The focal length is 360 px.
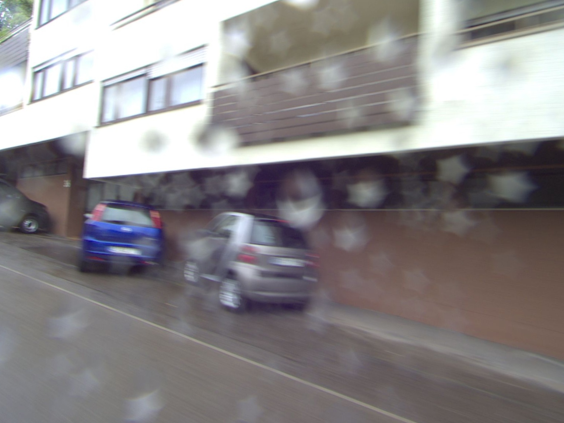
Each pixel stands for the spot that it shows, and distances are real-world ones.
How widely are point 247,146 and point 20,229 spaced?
37.1 ft

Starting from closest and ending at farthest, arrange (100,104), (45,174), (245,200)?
(245,200) < (100,104) < (45,174)

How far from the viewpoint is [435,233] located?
675cm

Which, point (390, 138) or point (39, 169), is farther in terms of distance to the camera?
point (39, 169)

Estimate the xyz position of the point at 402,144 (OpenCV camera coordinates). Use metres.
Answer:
(1.75, -0.94, 5.48)

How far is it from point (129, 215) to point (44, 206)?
8221mm

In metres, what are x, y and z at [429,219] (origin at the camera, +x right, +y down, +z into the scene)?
(2.68, 0.15, 6.83)

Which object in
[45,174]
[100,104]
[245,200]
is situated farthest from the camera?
[45,174]

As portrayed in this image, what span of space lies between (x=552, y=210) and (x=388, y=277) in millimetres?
2746

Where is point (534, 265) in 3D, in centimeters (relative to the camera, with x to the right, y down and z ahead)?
(397, 82, 599)

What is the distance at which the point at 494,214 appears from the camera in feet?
20.9

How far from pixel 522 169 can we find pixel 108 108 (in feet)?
32.2

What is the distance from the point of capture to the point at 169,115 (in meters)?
8.22

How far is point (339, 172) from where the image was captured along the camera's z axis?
7640mm

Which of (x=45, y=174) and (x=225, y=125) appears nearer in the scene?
(x=225, y=125)

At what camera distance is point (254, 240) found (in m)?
5.74

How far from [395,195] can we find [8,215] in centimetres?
1234

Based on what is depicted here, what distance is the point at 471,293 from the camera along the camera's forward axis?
640 centimetres

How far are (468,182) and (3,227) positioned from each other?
14973mm

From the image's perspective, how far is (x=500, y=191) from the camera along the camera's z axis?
6.46 metres

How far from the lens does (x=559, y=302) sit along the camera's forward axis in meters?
5.77

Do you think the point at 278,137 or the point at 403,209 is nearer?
the point at 278,137

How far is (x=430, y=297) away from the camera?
6.67 meters
